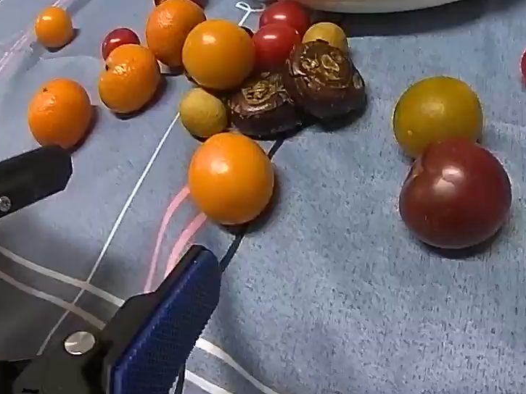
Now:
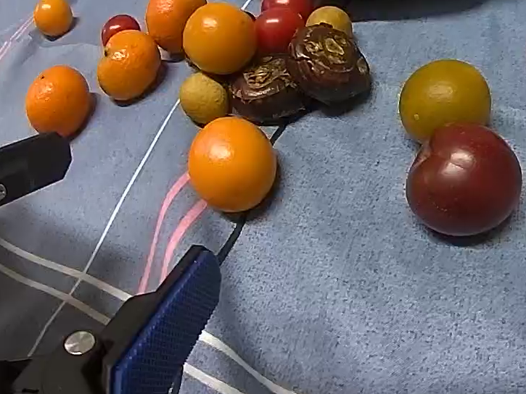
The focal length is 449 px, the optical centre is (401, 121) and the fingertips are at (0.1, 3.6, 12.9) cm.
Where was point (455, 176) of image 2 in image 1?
[446, 191]
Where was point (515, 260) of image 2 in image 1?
[505, 272]
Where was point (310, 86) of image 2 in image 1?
[306, 102]
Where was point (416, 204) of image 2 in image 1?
[408, 218]
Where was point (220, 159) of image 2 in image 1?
[219, 173]
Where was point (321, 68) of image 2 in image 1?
[317, 85]
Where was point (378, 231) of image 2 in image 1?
[373, 243]
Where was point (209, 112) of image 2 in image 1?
[208, 127]
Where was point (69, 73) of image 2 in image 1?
[70, 86]
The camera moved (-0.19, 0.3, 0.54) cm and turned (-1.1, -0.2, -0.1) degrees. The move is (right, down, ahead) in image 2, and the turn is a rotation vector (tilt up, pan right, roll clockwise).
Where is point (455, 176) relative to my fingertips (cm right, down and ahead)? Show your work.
Match in image 1: (446, 191)
Lens distortion: small
With the camera's turn undone = (446, 191) rotated by (1.1, 0.2, 0.1) degrees = (447, 182)
Disparity in x = 447 - 455 = -8 px, too small to triangulate
Depth by eye ≈ 14.6 cm
Right of the camera = (x - centre x) * depth / focal length = (455 - 401) * 14.6 / 449 = 1.8 cm
Down from the camera = (y - centre y) * depth / focal length = (176 - 121) * 14.6 / 449 = 1.8 cm
Offset = (right, down, depth) - fingertips = (1.8, 1.8, 14.6) - (0.1, 3.6, 12.9) = (1.7, -1.8, 1.7) cm
Between the fingers? no
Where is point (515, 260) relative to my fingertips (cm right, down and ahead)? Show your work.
Match in image 1: (505, 272)
Lens distortion: too large to triangulate
Depth by eye ≈ 15.5 cm
Right of the camera ≈ 4.2 cm
Down from the camera ≈ 5.1 cm
Offset = (right, down, depth) - fingertips = (4.2, 5.1, 15.5) - (0.1, 3.6, 12.9) = (4.1, 1.5, 2.6) cm
Between the fingers? no
